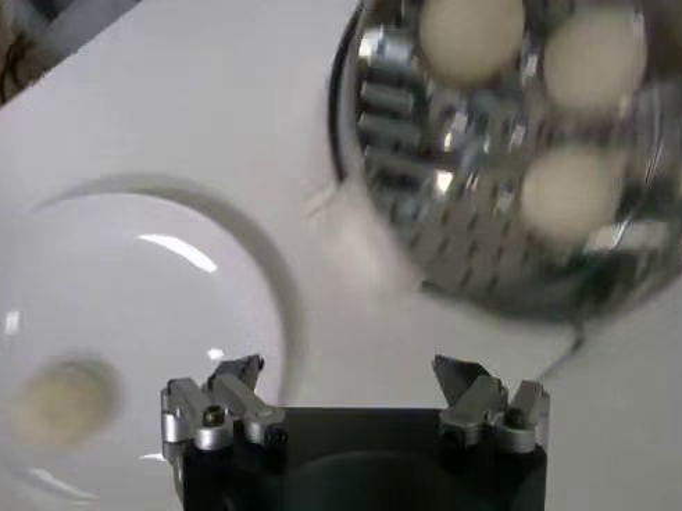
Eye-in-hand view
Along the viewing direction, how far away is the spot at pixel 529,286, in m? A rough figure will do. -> 0.36 m
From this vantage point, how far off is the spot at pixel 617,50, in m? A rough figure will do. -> 0.33 m
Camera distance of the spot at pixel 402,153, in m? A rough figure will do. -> 0.35 m
